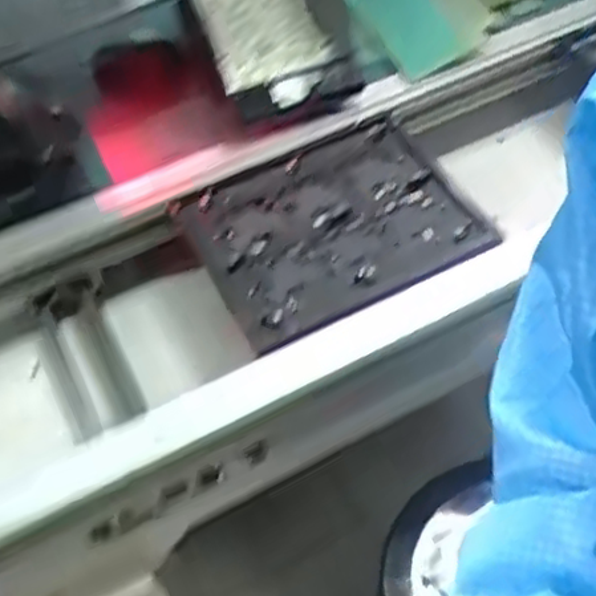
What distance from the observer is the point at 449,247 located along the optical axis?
0.783 meters

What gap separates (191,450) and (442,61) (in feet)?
1.695

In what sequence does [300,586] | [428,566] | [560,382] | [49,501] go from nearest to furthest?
[560,382] → [49,501] → [428,566] → [300,586]

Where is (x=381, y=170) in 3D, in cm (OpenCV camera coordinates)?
(8.7, -13.2, 86.2)

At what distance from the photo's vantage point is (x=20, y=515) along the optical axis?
0.673 metres

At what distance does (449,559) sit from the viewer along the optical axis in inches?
47.33

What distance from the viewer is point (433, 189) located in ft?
2.725

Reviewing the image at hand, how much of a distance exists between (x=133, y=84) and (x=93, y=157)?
0.105 meters

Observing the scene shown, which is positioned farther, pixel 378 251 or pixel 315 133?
pixel 315 133

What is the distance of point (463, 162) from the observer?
3.273ft

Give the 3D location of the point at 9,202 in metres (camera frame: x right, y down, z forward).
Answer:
(-0.287, -0.095, 0.855)

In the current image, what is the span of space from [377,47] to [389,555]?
0.574 meters

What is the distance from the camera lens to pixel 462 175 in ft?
3.284

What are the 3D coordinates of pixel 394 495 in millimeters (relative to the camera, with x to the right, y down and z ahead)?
(166, 340, 1402)

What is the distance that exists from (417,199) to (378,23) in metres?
0.231

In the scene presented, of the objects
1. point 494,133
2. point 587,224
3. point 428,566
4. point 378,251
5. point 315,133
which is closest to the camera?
point 587,224

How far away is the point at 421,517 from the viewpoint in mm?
938

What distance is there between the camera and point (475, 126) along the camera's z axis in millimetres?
961

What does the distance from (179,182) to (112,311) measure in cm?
16.4

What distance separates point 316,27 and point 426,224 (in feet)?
0.978

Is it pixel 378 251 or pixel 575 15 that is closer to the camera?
pixel 378 251

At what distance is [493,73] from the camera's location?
3.073 ft

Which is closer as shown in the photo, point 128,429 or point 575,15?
point 128,429
